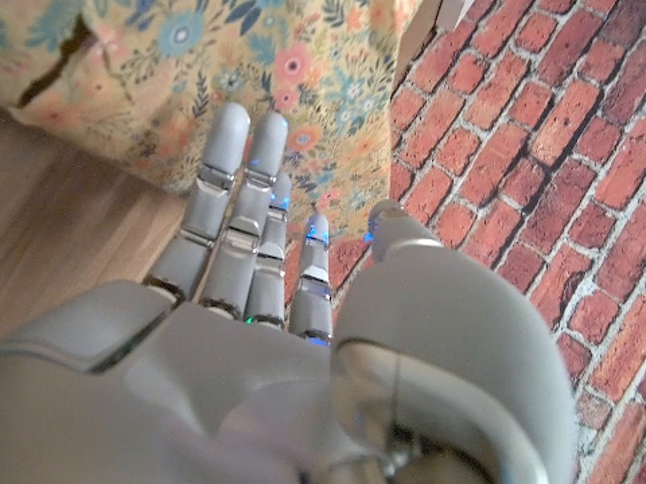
Estimate how far from the lens the surface at 34,283 is. I need it in millimeters. Number only.
169
Depth to the surface at 633,465, please. I need it in millimeters. Number only.
530
Which one is less deep in the scene, the surface at 630,97 or the surface at 34,176?
surface at 34,176
